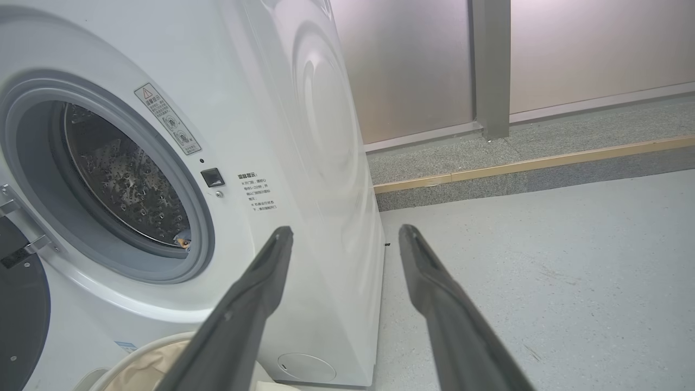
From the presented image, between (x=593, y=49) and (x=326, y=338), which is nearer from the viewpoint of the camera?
(x=326, y=338)

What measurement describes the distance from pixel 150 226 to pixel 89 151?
0.542 ft

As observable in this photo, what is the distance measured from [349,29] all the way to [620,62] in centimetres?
101.2

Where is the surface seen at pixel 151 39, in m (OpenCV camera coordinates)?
(-0.171, -0.137, 0.229)

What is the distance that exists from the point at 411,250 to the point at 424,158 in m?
1.031

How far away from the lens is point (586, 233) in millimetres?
691

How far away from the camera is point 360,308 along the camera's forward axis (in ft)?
1.557

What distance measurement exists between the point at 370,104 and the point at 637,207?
36.40 inches

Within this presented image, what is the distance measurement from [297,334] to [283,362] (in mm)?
100

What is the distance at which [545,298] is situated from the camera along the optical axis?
1.868 feet

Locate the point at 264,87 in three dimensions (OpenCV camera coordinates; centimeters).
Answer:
(-7.9, -10.4, 25.8)

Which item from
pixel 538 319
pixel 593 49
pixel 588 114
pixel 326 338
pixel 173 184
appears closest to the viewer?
pixel 173 184

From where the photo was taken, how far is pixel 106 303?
1.586ft

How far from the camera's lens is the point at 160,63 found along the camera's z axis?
0.239 m

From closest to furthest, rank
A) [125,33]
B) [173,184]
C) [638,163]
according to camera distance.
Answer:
[125,33] → [173,184] → [638,163]

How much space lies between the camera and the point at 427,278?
8.0 cm

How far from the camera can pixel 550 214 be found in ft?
2.581

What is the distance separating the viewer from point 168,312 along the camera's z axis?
478 mm

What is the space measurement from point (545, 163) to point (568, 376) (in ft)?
2.127

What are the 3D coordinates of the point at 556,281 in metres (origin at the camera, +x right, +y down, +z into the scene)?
(0.486, 0.202, 0.596)

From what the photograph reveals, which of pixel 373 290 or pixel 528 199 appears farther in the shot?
pixel 528 199

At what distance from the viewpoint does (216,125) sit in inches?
10.21

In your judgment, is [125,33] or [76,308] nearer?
[125,33]
